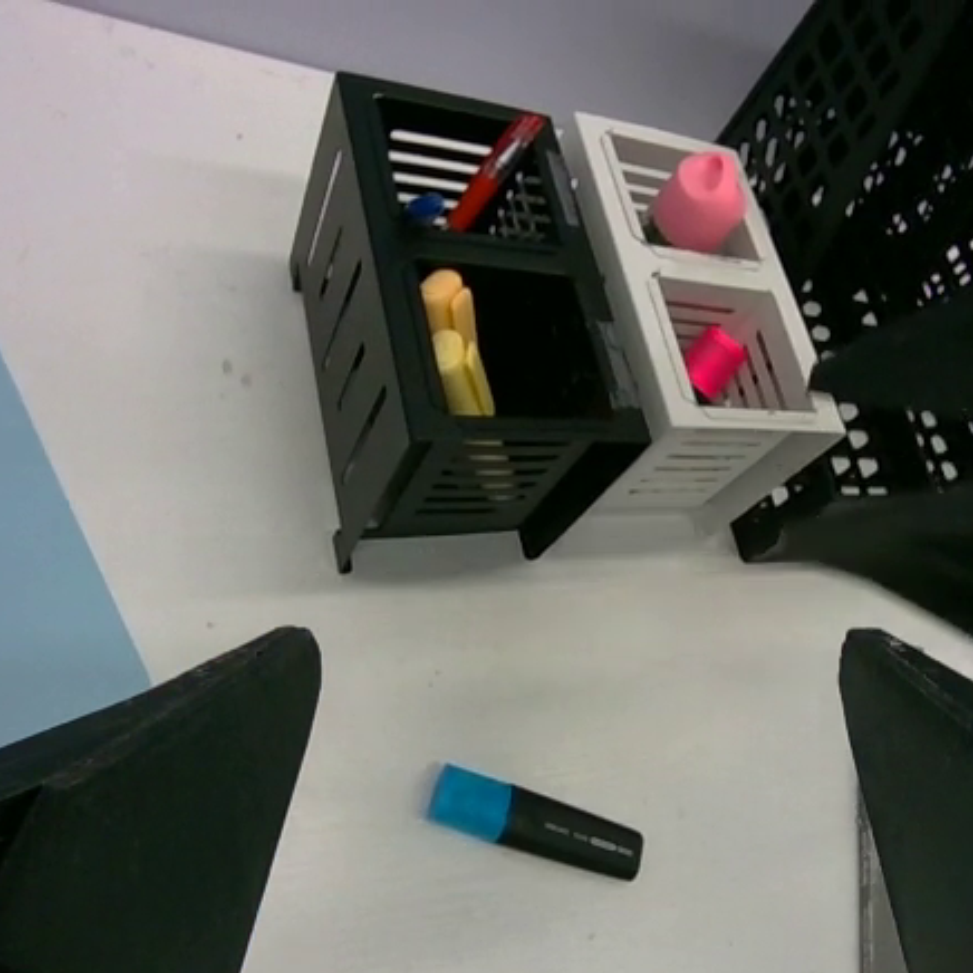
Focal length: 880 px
Is it the pen holder @ (418,469) or the red pen @ (498,166) that is farther from the gripper's fingertips?
red pen
What lateral direction should the gripper take to approach the white organiser @ (717,458)?
right
The red pen @ (498,166) won't move. To reach it, does the white organiser @ (717,458) go up or down in the image?
up
Would 50 cm of travel straight ahead put the fingertips further forward than the white organiser @ (717,458)? (Y/N)
Y
